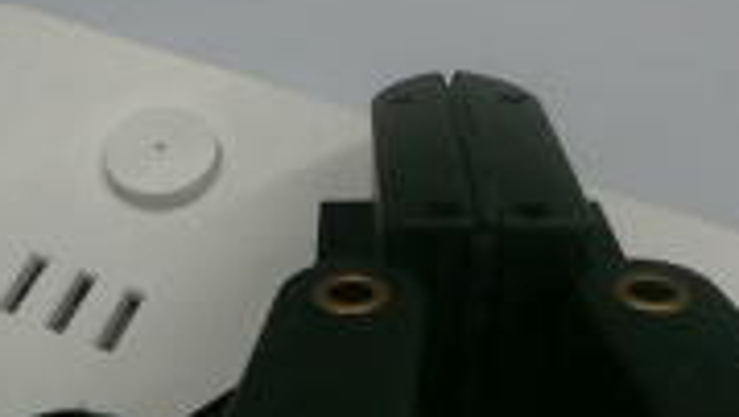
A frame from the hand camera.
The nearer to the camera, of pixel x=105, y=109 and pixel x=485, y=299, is pixel x=485, y=299.
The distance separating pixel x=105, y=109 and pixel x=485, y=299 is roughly 6 cm.
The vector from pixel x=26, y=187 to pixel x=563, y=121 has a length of 9 cm.
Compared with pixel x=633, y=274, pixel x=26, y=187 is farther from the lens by 3 cm.
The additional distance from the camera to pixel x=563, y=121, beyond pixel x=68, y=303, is 6 cm.
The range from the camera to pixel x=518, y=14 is 18 cm.
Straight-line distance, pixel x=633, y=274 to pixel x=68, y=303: 6 cm.
